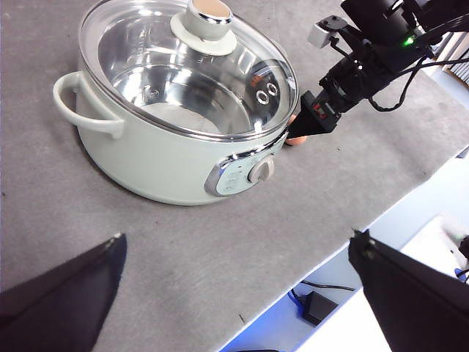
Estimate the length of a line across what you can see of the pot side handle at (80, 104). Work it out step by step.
Physical size ≈ 6.5 cm
Opposite edges: (59, 79), (106, 133)
Apparent size = √((106 − 59)² + (133 − 79)²) = 72 px
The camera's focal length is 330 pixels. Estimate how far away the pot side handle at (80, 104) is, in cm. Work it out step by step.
Distance from the camera = focal length × physical size / apparent size = 330 × 6.5 / 72 = 29.8 cm
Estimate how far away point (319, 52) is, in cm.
76.8
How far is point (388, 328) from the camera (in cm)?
10.8
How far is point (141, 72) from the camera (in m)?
0.426
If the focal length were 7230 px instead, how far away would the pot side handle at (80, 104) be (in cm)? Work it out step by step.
Distance from the camera = focal length × physical size / apparent size = 7230 × 6.5 / 72 = 652.7 cm
